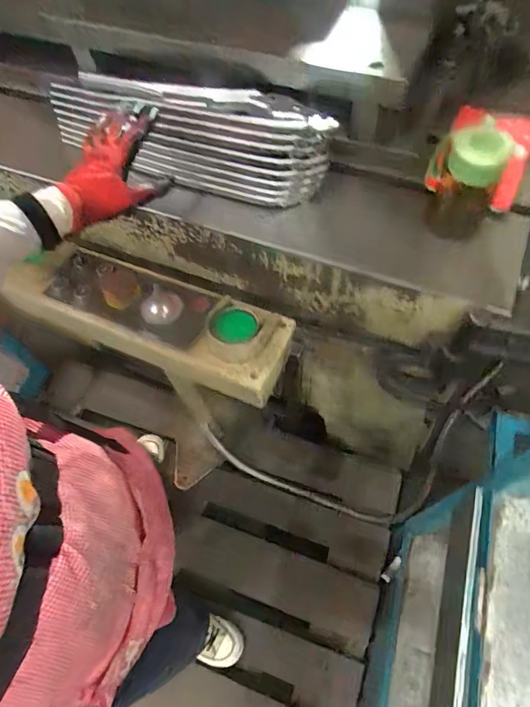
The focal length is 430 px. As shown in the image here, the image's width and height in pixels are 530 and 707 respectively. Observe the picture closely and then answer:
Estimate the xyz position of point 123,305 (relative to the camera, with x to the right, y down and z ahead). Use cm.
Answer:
(-24.4, -8.3, 73.5)

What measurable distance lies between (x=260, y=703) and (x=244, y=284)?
1112mm

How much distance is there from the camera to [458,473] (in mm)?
1380

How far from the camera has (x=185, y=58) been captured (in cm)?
65.3

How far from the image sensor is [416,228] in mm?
631

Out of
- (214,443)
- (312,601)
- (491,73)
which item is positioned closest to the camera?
(491,73)

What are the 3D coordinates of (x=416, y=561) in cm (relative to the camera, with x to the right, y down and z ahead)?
(41.2, 56.6, 116.0)

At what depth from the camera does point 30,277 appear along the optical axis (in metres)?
0.742

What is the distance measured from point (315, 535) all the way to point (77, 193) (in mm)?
1117

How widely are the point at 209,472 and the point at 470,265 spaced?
0.999m

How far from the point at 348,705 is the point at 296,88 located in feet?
4.378

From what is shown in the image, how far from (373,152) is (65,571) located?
64.7 cm

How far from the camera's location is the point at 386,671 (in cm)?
106.5

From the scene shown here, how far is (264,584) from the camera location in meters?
1.211

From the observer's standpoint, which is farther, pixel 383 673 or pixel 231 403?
pixel 231 403

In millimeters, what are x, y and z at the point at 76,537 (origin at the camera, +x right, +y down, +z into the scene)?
(-158, 154, 356)

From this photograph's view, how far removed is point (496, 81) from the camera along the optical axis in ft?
2.479

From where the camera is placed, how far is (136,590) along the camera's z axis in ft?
1.503

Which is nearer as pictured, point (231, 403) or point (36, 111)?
point (36, 111)

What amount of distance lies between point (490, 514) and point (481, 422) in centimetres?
92.1

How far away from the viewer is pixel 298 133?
53.4 cm

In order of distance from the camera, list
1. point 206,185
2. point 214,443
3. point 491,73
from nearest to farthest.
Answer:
1. point 206,185
2. point 491,73
3. point 214,443
